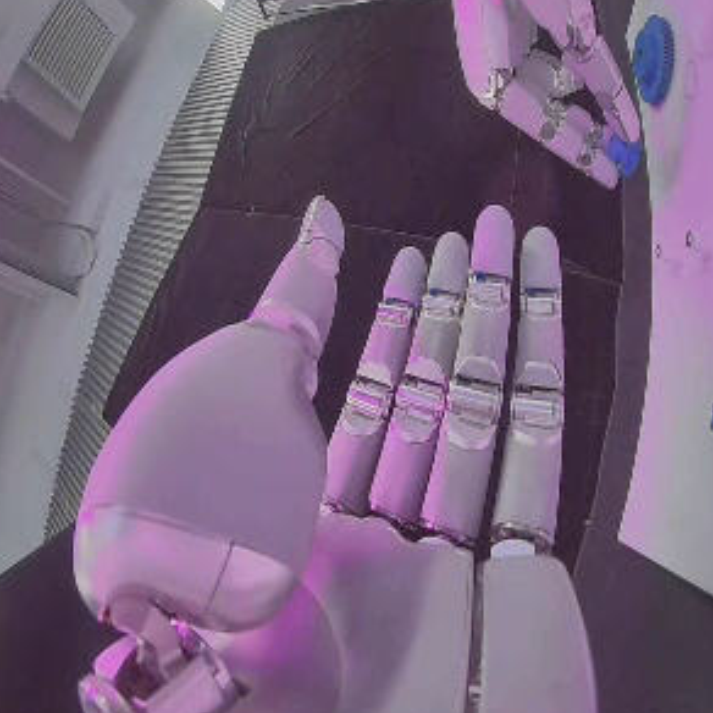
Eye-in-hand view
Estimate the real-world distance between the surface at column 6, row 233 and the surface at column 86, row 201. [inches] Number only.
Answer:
18.7
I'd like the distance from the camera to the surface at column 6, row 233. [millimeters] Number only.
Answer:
999
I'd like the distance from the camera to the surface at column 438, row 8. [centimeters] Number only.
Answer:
84.3
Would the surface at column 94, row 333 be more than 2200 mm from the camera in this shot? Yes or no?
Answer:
No.
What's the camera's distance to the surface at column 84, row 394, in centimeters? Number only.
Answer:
101.2
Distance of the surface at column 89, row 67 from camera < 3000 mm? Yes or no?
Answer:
Yes.
